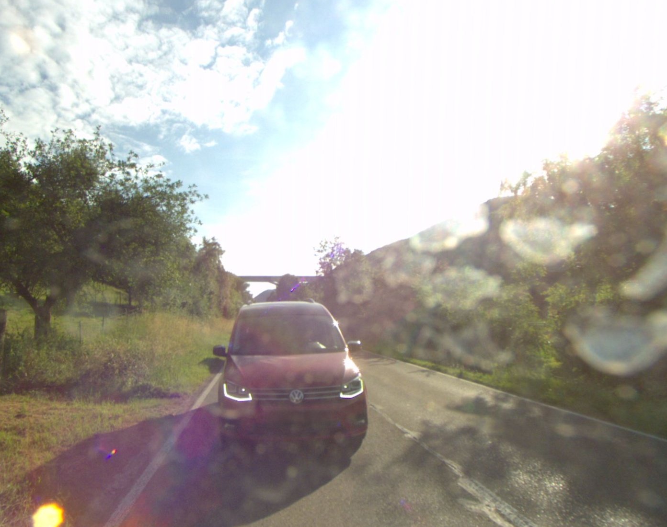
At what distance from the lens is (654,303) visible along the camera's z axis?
1163 cm

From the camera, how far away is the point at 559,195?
49.5ft

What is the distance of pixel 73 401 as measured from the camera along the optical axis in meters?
7.77

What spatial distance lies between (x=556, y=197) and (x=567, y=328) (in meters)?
4.00

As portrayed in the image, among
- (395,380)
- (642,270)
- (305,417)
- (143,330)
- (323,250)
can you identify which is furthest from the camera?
(323,250)

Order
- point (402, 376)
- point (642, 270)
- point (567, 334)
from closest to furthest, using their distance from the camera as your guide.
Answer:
point (642, 270), point (402, 376), point (567, 334)

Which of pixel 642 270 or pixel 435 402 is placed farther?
pixel 642 270

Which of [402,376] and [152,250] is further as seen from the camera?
[402,376]

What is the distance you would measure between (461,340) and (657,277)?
8.96 m

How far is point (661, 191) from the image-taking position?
971 centimetres

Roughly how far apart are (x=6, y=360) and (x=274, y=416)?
21.7 feet

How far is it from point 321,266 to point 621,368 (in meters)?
48.8

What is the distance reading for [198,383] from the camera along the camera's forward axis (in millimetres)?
10360

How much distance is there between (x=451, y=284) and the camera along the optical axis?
83.6 ft

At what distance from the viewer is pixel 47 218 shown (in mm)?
10872

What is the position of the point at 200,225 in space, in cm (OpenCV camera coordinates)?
(-370, -103, 1157)

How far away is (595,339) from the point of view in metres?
12.9

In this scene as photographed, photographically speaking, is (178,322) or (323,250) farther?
(323,250)

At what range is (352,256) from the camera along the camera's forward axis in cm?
6480

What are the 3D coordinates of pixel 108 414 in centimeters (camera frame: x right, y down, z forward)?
(-406, 267, 695)

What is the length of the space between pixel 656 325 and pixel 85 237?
557 inches

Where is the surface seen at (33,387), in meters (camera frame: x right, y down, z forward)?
(-6.25, 2.53, 7.85)

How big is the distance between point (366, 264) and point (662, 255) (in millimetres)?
54428
